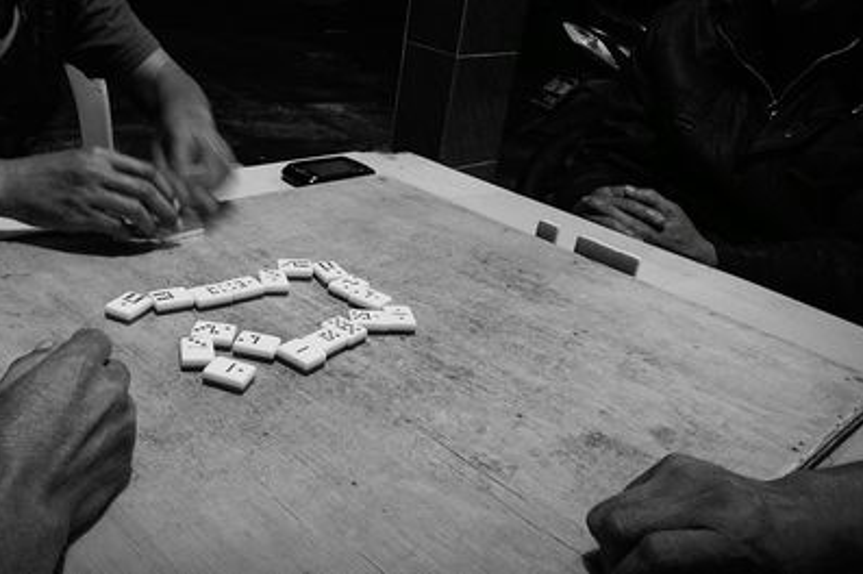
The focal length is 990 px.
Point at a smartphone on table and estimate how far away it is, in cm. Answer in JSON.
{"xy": [322, 170], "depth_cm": 133.7}
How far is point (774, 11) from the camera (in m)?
1.421
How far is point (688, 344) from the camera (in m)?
0.978
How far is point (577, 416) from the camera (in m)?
0.864
